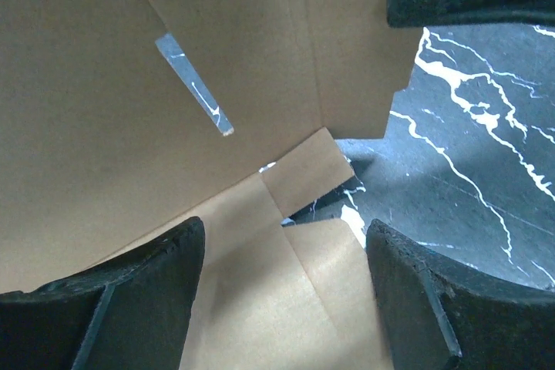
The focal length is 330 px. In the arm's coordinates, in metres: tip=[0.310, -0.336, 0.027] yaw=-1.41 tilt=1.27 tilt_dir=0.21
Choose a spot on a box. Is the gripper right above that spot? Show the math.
Box: pixel (104, 159)
Going straight down, the gripper lands at: (287, 233)
Error right in the picture ≈ -0.053 m
Error up in the picture ≈ 0.010 m
Picture right, in the arm's axes = (cos(yaw), sin(yaw)) = (cos(-1.41), sin(-1.41)) = (0.160, -0.987)
Picture up, in the arm's axes = (-sin(yaw), cos(yaw)) = (0.987, 0.160)
Move = error right × picture right + error up × picture up = -0.053 × (0.160, -0.987) + 0.010 × (0.987, 0.160) = (0.001, 0.054) m
Target = tip + move = (0.310, -0.336) + (0.001, 0.054) = (0.311, -0.282) m
Length of the move = √(0.001² + 0.054²) = 0.054 m
Lined up (within 0.02 m)? 0.054 ≥ 0.02, so no
